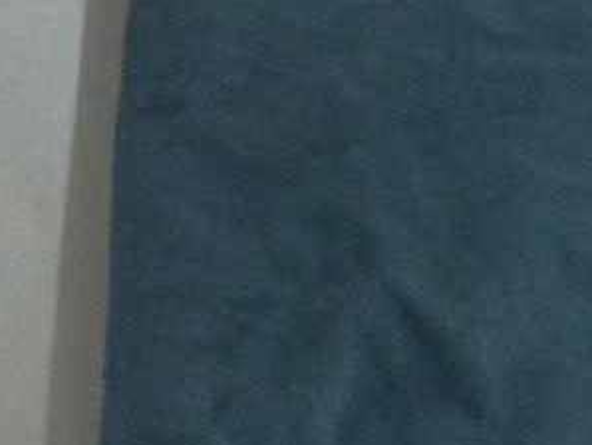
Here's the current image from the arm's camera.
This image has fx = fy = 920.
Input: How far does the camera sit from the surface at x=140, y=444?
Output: 162 mm
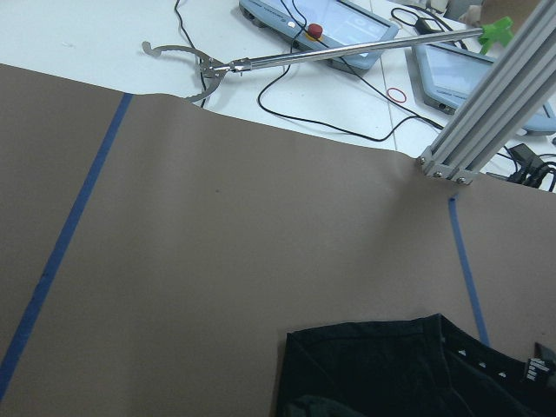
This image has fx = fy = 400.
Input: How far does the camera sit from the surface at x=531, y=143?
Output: 805 mm
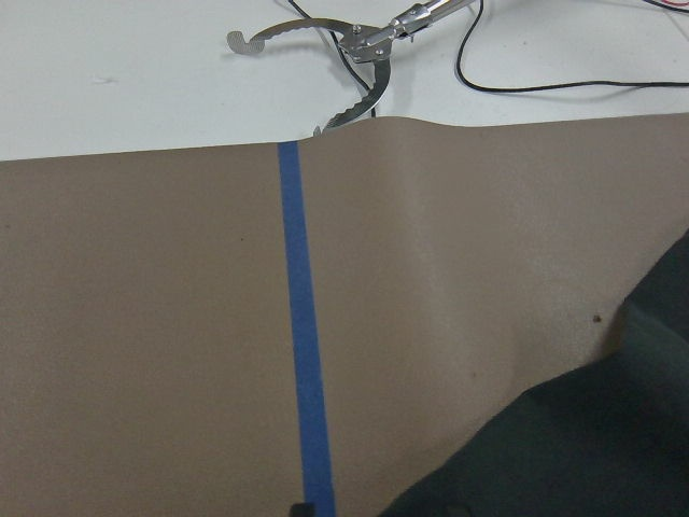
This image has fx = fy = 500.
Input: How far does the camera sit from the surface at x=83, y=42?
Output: 466 mm
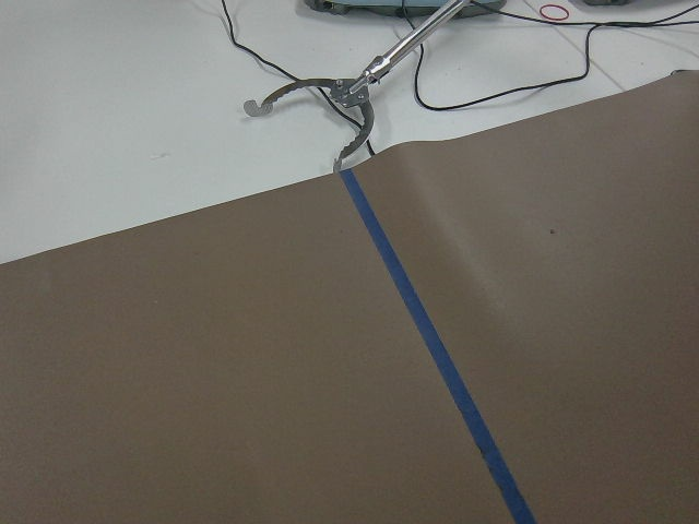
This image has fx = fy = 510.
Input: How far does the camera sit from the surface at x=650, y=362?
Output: 309 mm
